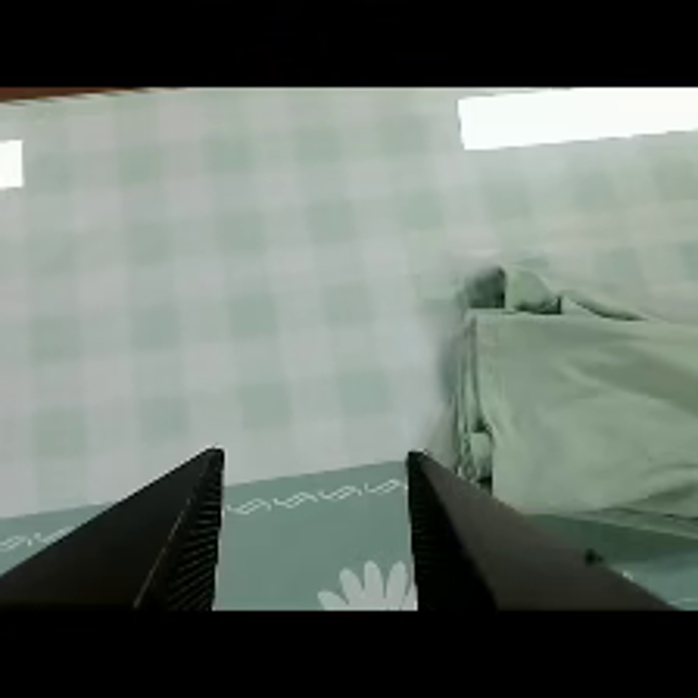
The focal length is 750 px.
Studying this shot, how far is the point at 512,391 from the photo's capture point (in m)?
0.591

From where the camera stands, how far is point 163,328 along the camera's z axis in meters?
0.601

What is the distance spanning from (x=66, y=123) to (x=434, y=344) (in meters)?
0.380

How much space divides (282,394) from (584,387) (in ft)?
0.786

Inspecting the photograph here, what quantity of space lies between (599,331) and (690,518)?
159mm

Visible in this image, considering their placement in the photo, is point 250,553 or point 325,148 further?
point 325,148

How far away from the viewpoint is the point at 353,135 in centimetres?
67.0

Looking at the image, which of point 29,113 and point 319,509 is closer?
point 319,509

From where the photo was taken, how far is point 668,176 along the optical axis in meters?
0.665

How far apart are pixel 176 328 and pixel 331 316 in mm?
126

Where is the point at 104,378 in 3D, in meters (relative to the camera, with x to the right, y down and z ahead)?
(-0.173, 0.014, 0.586)

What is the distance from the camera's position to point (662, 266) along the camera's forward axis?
0.633 meters

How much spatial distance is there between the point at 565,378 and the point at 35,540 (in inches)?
16.59

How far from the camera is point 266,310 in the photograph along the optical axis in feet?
1.999

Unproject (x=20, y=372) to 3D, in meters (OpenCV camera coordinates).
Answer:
(-0.239, 0.009, 0.586)

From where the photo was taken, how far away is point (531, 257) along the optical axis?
63.3cm

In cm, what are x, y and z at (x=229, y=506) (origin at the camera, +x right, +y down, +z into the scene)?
(-7.1, 10.8, 55.5)

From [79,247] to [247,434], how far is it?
216 mm

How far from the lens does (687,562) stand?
1.810 feet

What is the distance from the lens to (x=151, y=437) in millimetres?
571

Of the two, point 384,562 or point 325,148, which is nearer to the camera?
point 384,562
